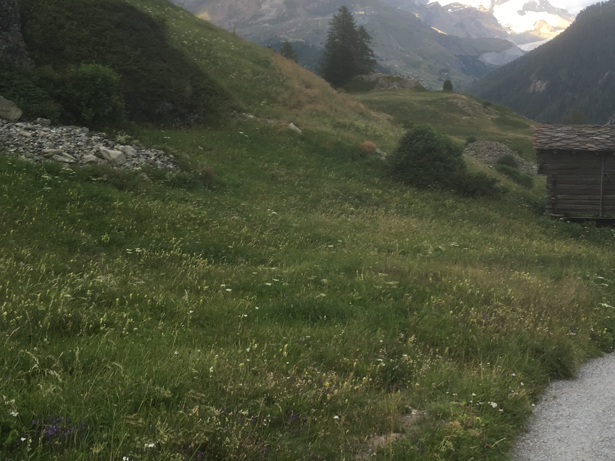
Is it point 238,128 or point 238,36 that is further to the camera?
point 238,36

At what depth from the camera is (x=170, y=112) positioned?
2668 cm

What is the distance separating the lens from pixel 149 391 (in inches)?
209

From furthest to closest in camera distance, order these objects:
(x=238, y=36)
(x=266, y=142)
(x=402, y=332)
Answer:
(x=238, y=36), (x=266, y=142), (x=402, y=332)

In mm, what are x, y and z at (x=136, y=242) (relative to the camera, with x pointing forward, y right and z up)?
(12299, -3940, -280)

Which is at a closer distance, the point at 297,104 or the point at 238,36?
the point at 297,104

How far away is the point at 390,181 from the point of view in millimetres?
27976

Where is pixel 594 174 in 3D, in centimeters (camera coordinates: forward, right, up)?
(2964, 1726, 337)

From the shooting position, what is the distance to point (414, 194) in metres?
26.7

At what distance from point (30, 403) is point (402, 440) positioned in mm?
3539

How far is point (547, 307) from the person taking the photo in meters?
10.6

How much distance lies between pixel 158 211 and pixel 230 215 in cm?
277

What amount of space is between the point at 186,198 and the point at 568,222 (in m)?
22.2

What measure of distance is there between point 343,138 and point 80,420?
2862cm

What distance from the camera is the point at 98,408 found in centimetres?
490

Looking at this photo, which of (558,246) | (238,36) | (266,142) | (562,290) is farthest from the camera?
(238,36)

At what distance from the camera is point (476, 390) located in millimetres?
6806

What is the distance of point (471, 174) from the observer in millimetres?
30238

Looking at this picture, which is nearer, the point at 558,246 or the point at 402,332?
the point at 402,332

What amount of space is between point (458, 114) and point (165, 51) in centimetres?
5091

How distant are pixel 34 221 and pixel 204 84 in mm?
19800

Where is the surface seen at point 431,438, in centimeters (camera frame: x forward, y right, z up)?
(532, 132, -220)

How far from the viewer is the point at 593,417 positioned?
686 cm
